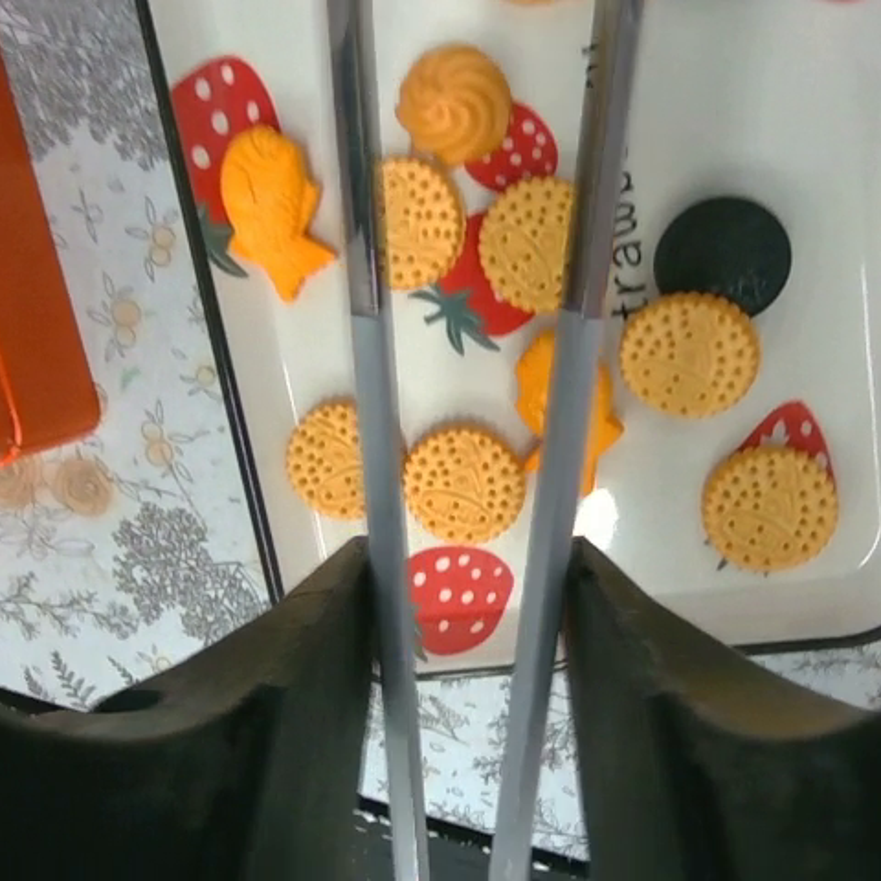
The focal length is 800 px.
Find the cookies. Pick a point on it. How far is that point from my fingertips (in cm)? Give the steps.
Where the fingertips would meet: pixel (469, 547), depth ≈ 14.9 cm
Cookies: pixel (467, 481), depth ≈ 31.1 cm
Forward = object depth - fingertip depth = 31.1 - 14.9 = 16.2 cm
Right of the fingertips ≈ -0.2 cm
Down from the fingertips ≈ -0.6 cm
Total distance = sqrt(forward^2 + right^2 + down^2) = sqrt(16.2^2 + (-0.2)^2 + (-0.6)^2) = 16.2 cm
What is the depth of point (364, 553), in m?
0.13
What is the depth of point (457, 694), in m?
0.35
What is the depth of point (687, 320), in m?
0.27
